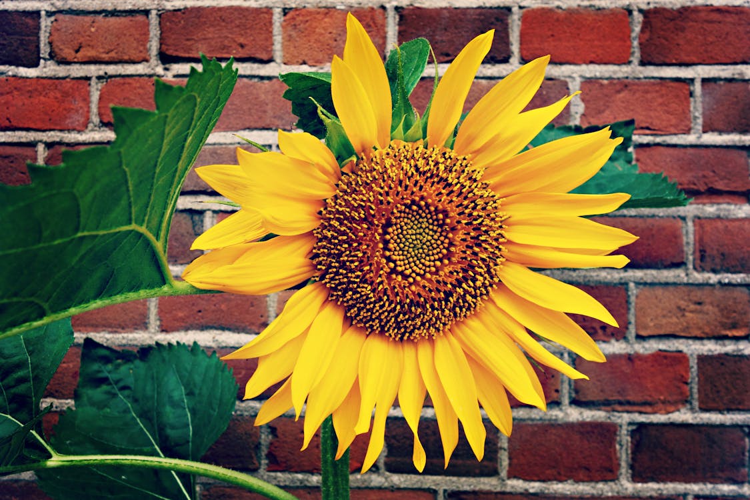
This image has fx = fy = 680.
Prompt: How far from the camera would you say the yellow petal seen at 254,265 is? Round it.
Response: 37 cm

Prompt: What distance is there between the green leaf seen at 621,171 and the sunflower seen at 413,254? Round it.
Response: 19 cm

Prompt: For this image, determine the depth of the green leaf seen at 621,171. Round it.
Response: 50 cm

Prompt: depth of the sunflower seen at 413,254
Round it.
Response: 42 cm

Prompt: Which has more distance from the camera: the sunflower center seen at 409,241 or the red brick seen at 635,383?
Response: the red brick

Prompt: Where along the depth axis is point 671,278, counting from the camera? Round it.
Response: 72 cm

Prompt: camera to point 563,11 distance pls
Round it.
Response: 71 cm

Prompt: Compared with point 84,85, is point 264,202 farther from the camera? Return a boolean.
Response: false

